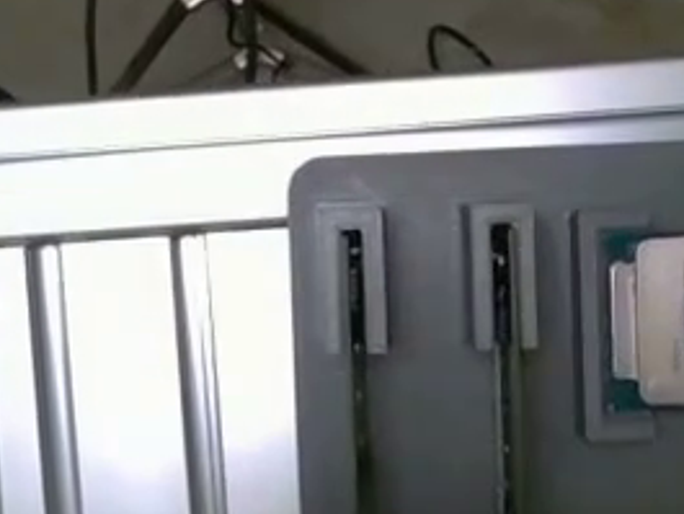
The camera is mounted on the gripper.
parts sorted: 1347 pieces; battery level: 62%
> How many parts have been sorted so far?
So far, 1347 pieces have been sorted.
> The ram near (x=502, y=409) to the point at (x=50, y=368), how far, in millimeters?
121
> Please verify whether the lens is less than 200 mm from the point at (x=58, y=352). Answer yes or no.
No
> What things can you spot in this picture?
There is a grey holder with two thin upright boards and a square chip, a grooved silver metal surface, and some black cables.
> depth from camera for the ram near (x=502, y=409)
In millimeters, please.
261
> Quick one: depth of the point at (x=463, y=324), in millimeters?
263
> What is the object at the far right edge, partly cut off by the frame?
A computer processor chip
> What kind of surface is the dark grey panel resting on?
It rests on a shiny silver metal surface with long grooves in it.
